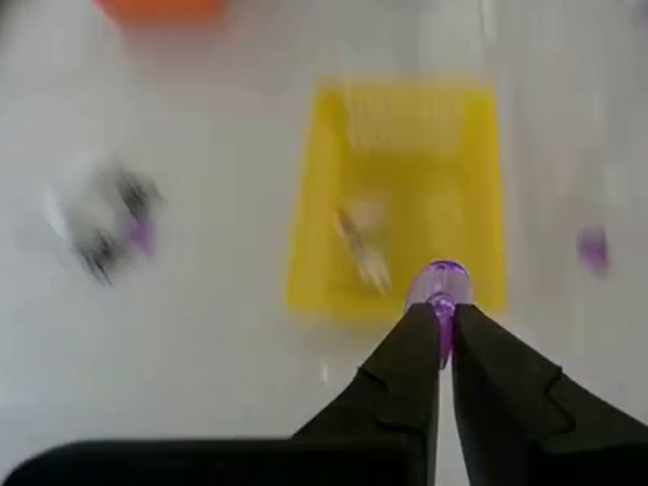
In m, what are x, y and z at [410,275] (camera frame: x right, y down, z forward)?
(0.054, 0.020, 0.324)

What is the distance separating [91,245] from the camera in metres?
0.371

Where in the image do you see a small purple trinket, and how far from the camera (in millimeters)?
(440, 283), 113 millimeters

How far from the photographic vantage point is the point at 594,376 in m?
0.287

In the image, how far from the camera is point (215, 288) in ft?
1.137

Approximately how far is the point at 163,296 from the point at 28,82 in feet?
0.748

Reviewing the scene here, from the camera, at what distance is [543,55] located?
15.50 inches

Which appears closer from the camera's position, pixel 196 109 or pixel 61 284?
pixel 61 284

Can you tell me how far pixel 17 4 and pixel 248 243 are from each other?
1.074 ft

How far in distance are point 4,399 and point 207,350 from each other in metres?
0.118

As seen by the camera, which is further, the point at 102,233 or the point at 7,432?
the point at 102,233

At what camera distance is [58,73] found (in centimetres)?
44.8

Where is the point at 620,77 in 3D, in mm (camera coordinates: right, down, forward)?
(225, -126, 374)

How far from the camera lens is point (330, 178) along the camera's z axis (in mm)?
348

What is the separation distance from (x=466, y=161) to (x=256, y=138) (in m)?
0.152

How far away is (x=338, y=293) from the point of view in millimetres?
323

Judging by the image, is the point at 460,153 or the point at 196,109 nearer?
the point at 460,153

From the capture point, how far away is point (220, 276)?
350mm
